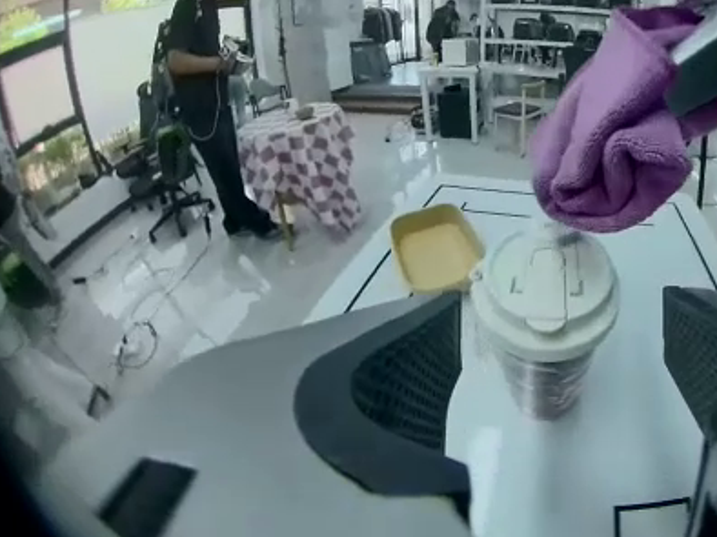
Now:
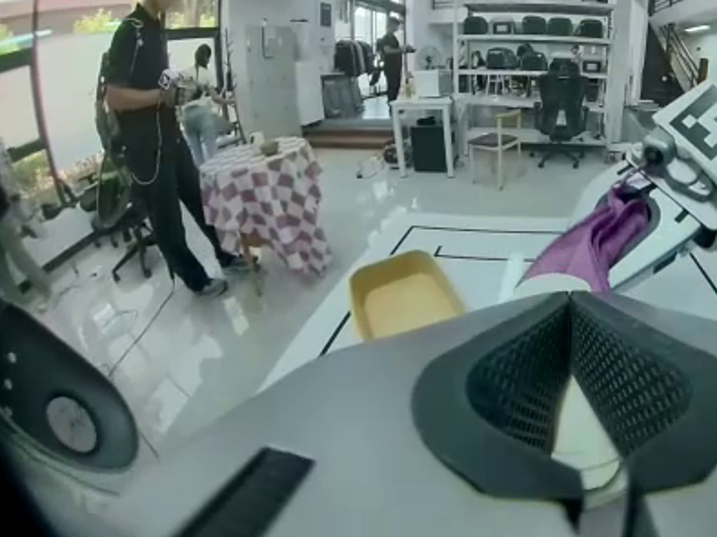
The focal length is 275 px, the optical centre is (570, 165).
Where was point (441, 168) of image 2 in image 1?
[466, 134]
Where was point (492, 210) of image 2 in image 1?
[513, 177]
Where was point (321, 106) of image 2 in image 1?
[349, 72]
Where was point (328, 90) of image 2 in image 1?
[357, 56]
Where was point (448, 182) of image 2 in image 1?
[472, 148]
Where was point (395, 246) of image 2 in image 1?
[427, 200]
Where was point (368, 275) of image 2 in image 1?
[405, 222]
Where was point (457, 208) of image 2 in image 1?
[480, 173]
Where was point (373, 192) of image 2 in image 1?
[400, 155]
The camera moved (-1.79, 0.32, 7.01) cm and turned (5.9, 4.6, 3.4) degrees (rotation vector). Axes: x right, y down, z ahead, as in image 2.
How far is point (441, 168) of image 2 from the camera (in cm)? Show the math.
Match in image 1: (466, 134)
Lens distortion: too large to triangulate
Depth ~ 288.1 cm
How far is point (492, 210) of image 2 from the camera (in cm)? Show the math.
Match in image 1: (513, 177)
Lens distortion: small
Corrected for the turn = (513, 177) rotated by (-5.9, -4.6, -3.4) degrees = (490, 210)
Disparity in x = 490 - 492 = -2 px, too small to triangulate
Depth ~ 231.9 cm
